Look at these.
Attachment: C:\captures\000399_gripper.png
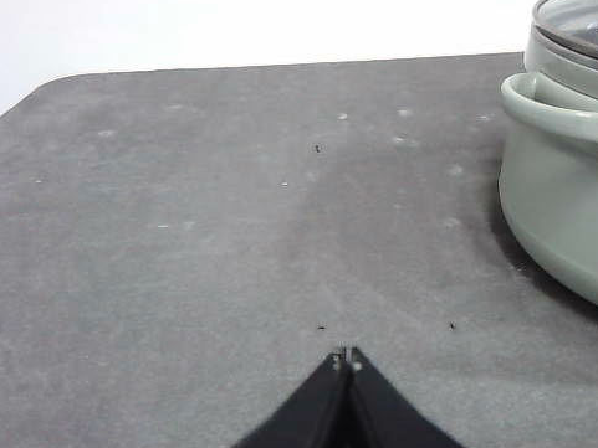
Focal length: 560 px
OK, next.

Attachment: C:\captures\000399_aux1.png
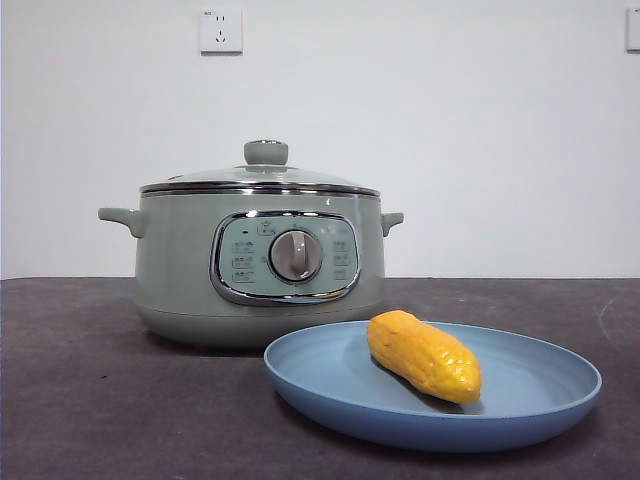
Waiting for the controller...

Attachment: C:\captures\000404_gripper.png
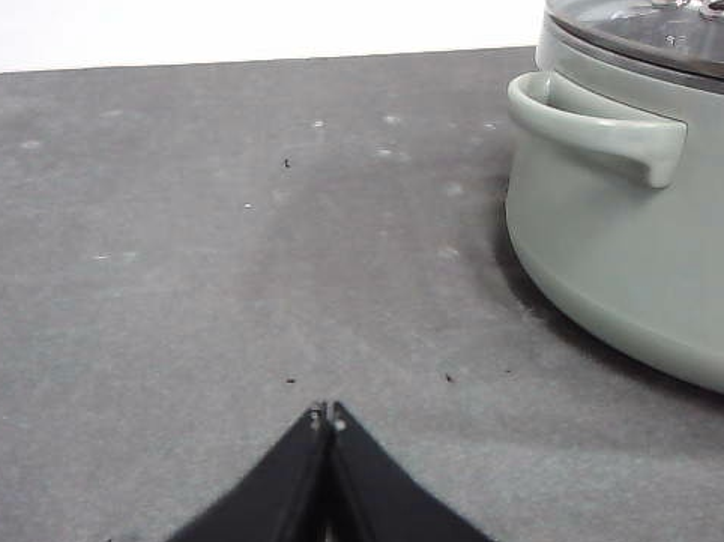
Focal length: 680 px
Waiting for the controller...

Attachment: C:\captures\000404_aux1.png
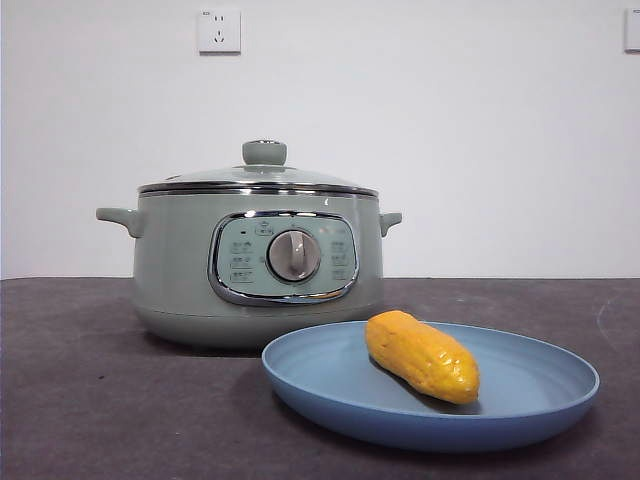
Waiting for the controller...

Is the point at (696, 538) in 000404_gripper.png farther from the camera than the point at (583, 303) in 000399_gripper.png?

Nope

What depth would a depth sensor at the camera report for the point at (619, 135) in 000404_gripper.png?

Around 24.4 centimetres

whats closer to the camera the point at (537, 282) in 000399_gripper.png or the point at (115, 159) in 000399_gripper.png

The point at (537, 282) in 000399_gripper.png

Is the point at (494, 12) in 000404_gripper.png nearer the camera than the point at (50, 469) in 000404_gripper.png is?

Nope

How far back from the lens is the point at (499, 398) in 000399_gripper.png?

Around 25.7 centimetres

